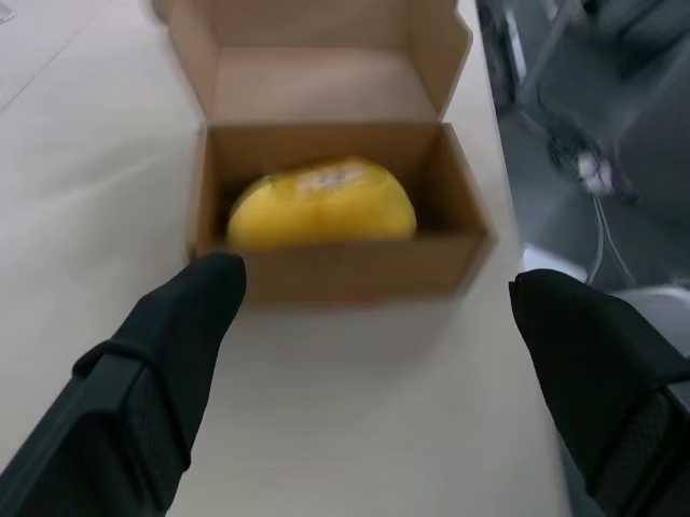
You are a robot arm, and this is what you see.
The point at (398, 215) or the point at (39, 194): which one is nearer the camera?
the point at (398, 215)

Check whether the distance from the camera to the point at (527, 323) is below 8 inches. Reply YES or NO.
YES

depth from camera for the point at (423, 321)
around 9.4 inches

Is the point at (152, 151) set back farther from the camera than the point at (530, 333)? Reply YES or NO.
YES

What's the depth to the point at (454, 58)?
around 11.0 inches

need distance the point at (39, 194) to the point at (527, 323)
around 12.6 inches

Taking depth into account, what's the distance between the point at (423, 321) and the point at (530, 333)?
around 5.7 inches

